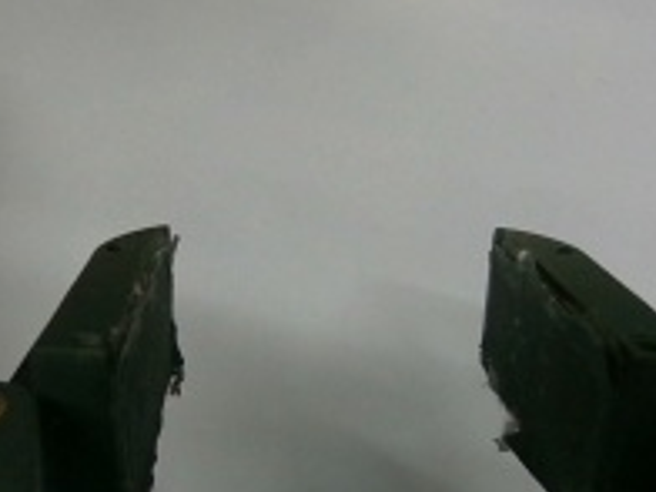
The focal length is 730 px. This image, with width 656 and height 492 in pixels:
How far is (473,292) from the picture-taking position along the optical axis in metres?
0.143

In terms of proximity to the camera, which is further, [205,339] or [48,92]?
[48,92]

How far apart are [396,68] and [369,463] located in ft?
0.317

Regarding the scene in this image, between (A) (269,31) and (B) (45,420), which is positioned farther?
(A) (269,31)

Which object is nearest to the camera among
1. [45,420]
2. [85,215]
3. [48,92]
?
[45,420]

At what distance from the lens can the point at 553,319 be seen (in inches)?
3.25

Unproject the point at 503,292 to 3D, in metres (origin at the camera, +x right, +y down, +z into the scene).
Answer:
(0.022, 0.006, 0.096)

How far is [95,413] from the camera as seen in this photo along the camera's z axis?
6.9 cm

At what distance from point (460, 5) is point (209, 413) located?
4.92 inches

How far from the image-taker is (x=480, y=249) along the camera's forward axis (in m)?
0.149

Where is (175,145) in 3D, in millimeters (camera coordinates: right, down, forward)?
(-35, -23, 162)

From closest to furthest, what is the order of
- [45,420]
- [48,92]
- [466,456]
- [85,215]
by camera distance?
[45,420], [466,456], [85,215], [48,92]

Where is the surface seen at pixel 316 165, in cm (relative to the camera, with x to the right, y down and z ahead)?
(-0.3, -1.8, 16.0)

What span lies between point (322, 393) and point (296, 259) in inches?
1.14

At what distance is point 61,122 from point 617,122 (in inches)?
5.02

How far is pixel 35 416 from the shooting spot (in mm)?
64

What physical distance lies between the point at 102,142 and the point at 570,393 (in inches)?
4.74

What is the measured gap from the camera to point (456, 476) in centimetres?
12.3

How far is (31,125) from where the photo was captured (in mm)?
165

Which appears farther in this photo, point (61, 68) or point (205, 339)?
point (61, 68)

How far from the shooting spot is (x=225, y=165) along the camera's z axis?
0.159 metres

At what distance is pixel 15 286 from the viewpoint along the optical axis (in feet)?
0.462
